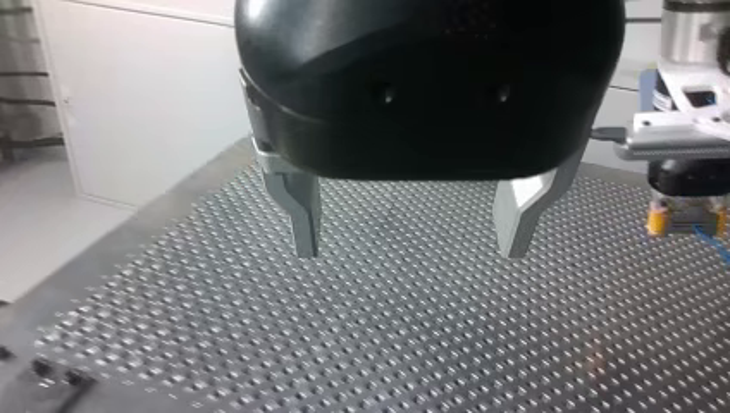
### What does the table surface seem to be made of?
The table surface seems to be made of grey metal with a dense pattern of small marks or holes.

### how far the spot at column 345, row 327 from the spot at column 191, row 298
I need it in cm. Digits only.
15.0

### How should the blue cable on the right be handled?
Move it gently without pulling hard, and keep it clear of the moving robot parts.

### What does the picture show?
A black gripper with two grey fingers hangs open over a grey, patterned metal table, with other robotic equipment at the right and white panels behind.

